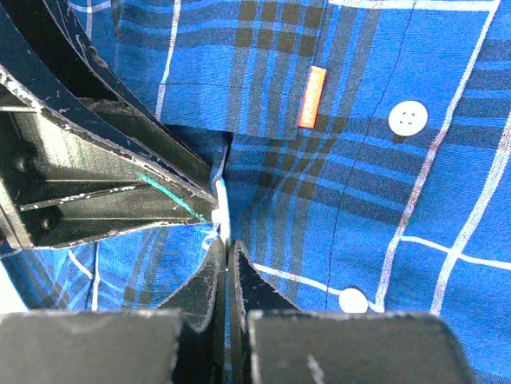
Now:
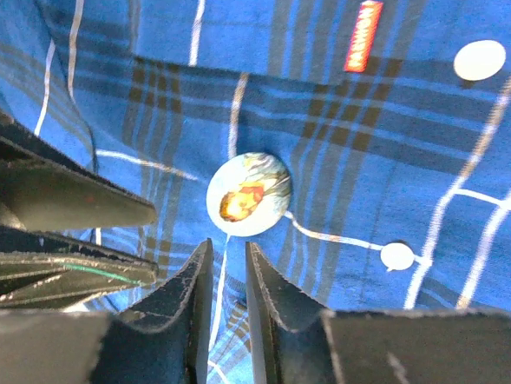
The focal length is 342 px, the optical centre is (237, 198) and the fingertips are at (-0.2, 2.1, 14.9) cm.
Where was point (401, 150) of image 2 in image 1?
[341, 199]
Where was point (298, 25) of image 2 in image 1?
[253, 85]
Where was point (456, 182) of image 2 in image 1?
[396, 230]
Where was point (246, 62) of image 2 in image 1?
[205, 118]
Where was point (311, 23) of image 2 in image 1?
[266, 83]
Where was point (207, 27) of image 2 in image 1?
[171, 88]
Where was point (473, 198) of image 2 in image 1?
[421, 245]
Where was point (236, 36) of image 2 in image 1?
[195, 95]
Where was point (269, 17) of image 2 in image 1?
[226, 78]
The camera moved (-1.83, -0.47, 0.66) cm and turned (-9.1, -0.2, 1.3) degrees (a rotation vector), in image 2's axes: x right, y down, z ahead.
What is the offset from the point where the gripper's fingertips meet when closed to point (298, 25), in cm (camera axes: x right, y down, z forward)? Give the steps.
Same point in image 1: (253, 85)
Lens distortion: small
Without the rotation = (253, 85) rotated by (9.1, 0.2, -1.3) degrees = (252, 20)
Disparity in x = 252 − 298 = -46 px
Pixels from centre = 252 − 237 = 15 px
Depth = (focal length × move right − pixels from centre × move ahead) / disparity = (342 × (-1.83) − 15 × 0.66) / (-46) = (-625.86 − 9.9) / (-46) = -635.76 / (-46) = 13.8 cm
Right of the camera = (x − centre x) × depth / focal length = (298 − 237) × 13.8 / 342 = 2.5 cm
Down from the camera = (y − centre y) × depth / focal length = (25 − 198) × 13.8 / 342 = -7.0 cm
From the fingertips = (right, down, depth) − fingertips = (2.5, -7.0, 13.8) − (-0.2, 2.1, 14.9) = (2.7, -9.1, -1.1) cm
Between the fingers? no
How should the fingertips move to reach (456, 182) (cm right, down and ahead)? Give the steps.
Same point in image 1: (396, 230)
Lens distortion: small
Without the rotation = (396, 230) rotated by (9.1, 0.2, -1.3) degrees = (397, 172)
Disparity in x = 397 − 456 = -59 px
Pixels from centre = 397 − 237 = 160 px
Depth = (focal length × move right − pixels from centre × move ahead) / disparity = (342 × (-1.83) − 160 × 0.66) / (-59) = (-625.86 − 105.6) / (-59) = -731.46 / (-59) = 12.4 cm
Right of the camera = (x − centre x) × depth / focal length = (456 − 237) × 12.4 / 342 = 7.9 cm
Down from the camera = (y − centre y) × depth / focal length = (182 − 198) × 12.4 / 342 = -0.6 cm
From the fingertips = (right, down, depth) − fingertips = (7.9, -0.6, 12.4) − (-0.2, 2.1, 14.9) = (8.1, -2.7, -2.5) cm
Between the fingers? no
